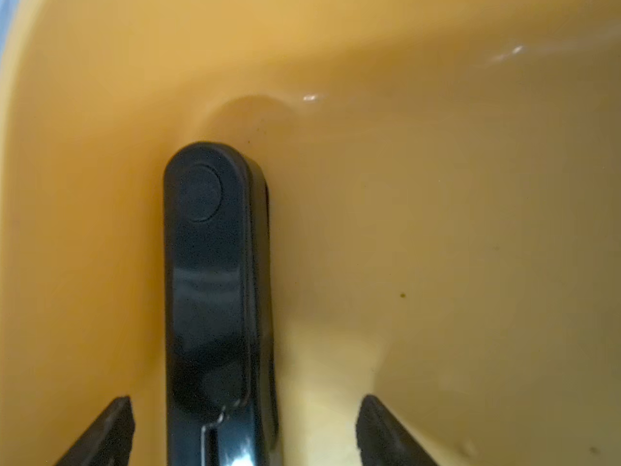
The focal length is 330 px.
distance camera to point x=464, y=282: 10.1 centimeters.
lens-to-point x=491, y=398 distance: 10.0 centimeters.
camera range to point x=128, y=458: 8.6 centimeters.
